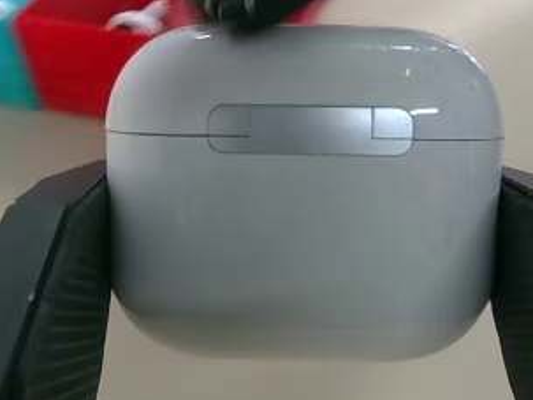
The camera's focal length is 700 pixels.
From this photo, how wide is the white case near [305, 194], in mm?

about 50 mm

